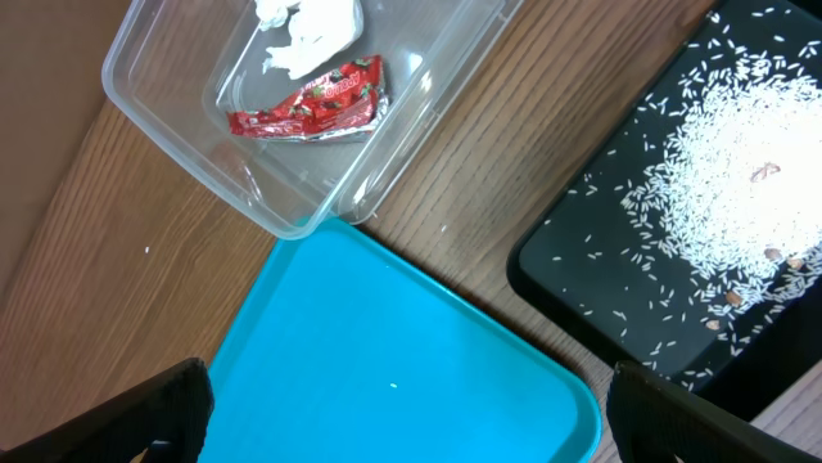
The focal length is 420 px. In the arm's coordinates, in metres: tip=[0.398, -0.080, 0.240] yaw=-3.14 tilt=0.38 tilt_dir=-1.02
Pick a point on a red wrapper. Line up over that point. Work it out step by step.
Red wrapper: pixel (335, 109)
Where the gripper would land: (471, 241)
Gap right in the image ≈ -0.106 m
Gap up in the image ≈ 0.103 m
Image right, in the arm's axes = (cos(yaw), sin(yaw)) = (cos(-3.14), sin(-3.14)) = (-1.000, -0.002)
Image up, in the arm's axes = (-sin(yaw), cos(yaw)) = (0.002, -1.000)
Move = gap right × image right + gap up × image up = -0.106 × (-1.000, -0.002) + 0.103 × (0.002, -1.000) = (0.106, -0.103) m
New position = tip + move = (0.398, -0.080) + (0.106, -0.103) = (0.504, -0.183) m
Length of the move = √(0.106² + (-0.103)²) = 0.148 m
Lined up before the move (within 0.02 m)? 0.148 ≥ 0.02, so no
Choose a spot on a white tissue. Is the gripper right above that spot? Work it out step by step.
White tissue: pixel (326, 21)
Where the gripper would land: (471, 241)
Gap right in the image ≈ -0.108 m
Gap up in the image ≈ 0.165 m
Image right, in the arm's axes = (cos(yaw), sin(yaw)) = (cos(-3.14), sin(-3.14)) = (-1.000, -0.002)
Image up, in the arm's axes = (-sin(yaw), cos(yaw)) = (0.002, -1.000)
Move = gap right × image right + gap up × image up = -0.108 × (-1.000, -0.002) + 0.165 × (0.002, -1.000) = (0.108, -0.165) m
New position = tip + move = (0.398, -0.080) + (0.108, -0.165) = (0.506, -0.245) m
Length of the move = √(0.108² + (-0.165)²) = 0.197 m
Lined up (within 0.02 m)? 0.197 ≥ 0.02, so no
